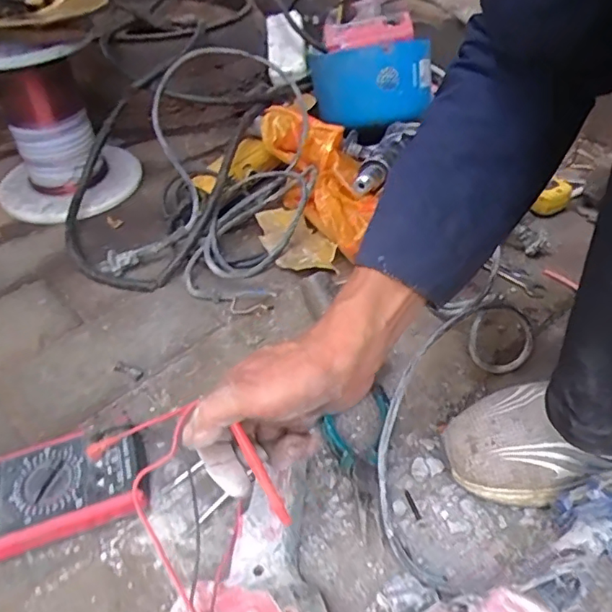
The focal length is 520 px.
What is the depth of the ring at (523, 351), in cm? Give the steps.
Edge pixels: (500, 305), (500, 374)
Physical span ≈ 7.1 cm
Span in the image = 374 - 305 = 69 px
Depth = focal length × physical span / span in the image = 520 × 7.1 / 69 = 53.5 cm
